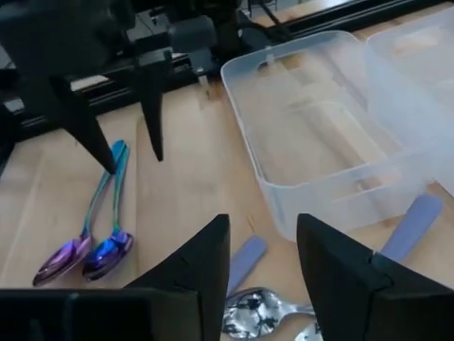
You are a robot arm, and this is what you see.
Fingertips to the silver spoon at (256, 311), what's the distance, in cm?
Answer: 13.9 centimetres
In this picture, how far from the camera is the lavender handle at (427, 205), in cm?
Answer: 22.8 centimetres
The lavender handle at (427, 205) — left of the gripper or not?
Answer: nope
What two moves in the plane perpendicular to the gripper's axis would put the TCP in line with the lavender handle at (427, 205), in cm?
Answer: 13.1 centimetres to the right, 4.8 centimetres down
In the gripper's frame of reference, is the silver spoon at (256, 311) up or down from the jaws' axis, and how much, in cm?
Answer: 11.6 centimetres down
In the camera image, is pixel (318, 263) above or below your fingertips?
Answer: below
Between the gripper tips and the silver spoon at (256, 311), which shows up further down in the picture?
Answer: the silver spoon at (256, 311)
